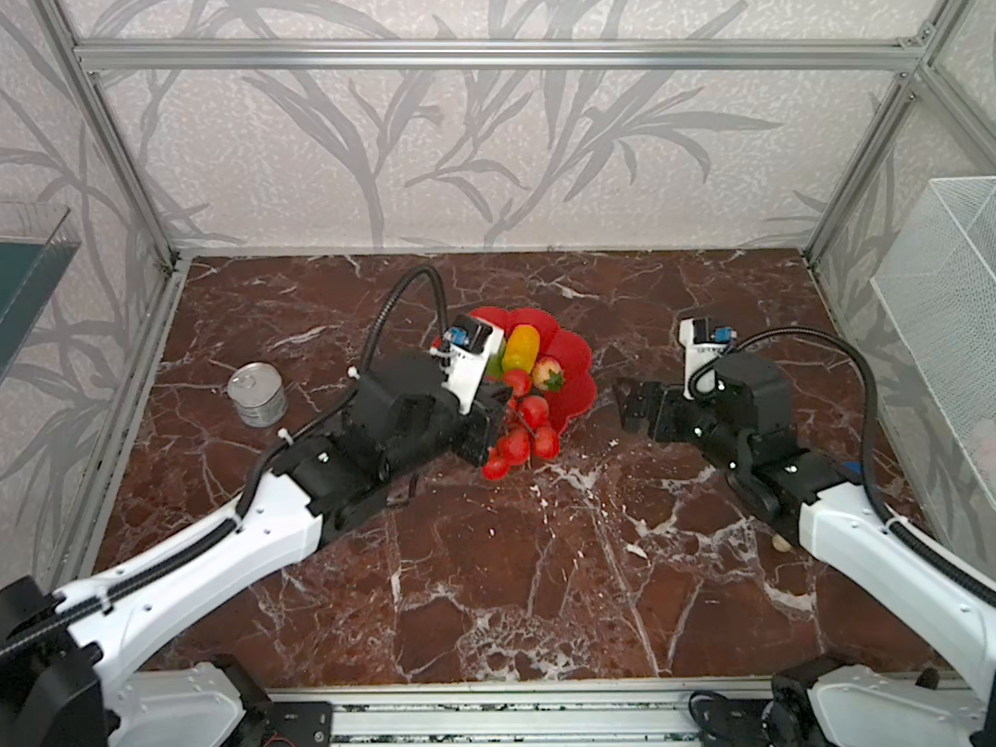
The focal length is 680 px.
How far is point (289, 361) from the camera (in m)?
1.09
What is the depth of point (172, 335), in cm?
112.8
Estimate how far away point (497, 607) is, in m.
0.85
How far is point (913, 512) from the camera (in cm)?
93.8
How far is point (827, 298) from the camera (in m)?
1.24
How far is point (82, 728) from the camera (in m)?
0.41
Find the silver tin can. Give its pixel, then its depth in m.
(257, 390), 0.988 m
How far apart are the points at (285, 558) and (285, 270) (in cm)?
75.6
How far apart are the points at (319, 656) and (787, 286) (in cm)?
95.1
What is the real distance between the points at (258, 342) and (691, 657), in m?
0.77
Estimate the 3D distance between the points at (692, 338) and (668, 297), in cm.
42.7
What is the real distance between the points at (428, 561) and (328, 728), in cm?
21.7
